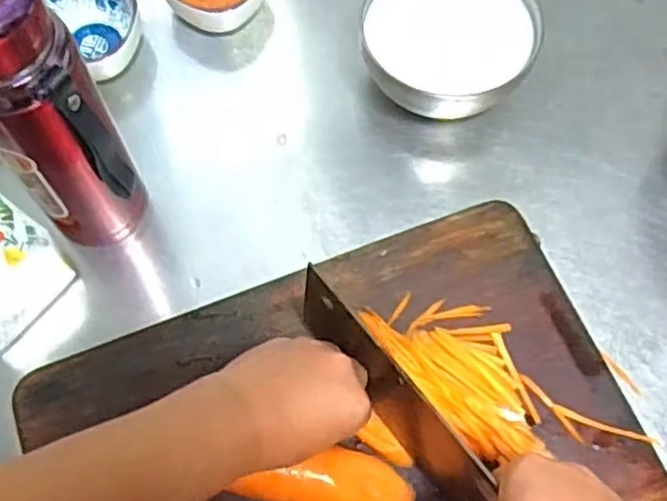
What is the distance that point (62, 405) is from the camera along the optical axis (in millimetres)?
488

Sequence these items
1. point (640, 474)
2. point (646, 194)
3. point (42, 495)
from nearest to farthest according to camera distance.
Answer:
point (42, 495) → point (640, 474) → point (646, 194)

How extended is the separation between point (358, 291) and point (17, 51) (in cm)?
27.5

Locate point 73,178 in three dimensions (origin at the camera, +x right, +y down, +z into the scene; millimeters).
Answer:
(-197, -55, 533)

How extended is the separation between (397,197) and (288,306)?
0.469 ft

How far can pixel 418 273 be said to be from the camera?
53.2cm

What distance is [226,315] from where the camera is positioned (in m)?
0.522

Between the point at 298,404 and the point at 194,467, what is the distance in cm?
7.2

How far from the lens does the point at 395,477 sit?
1.472 feet

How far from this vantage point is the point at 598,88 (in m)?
0.644

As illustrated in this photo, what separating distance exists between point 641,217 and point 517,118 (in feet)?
0.432

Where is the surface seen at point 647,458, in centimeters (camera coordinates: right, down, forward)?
(21.1, 14.0, 48.2)

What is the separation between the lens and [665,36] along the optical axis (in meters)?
0.664

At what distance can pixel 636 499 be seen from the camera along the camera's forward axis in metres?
0.468

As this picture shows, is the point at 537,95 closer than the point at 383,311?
No

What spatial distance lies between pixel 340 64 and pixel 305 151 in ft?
0.324

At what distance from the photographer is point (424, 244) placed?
543mm

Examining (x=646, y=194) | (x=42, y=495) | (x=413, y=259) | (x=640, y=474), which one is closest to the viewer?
(x=42, y=495)

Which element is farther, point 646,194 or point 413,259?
point 646,194

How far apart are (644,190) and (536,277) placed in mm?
149

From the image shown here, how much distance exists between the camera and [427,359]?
0.487 metres

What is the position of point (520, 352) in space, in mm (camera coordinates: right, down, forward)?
(133, 73, 508)

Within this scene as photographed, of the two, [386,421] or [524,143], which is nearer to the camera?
[386,421]
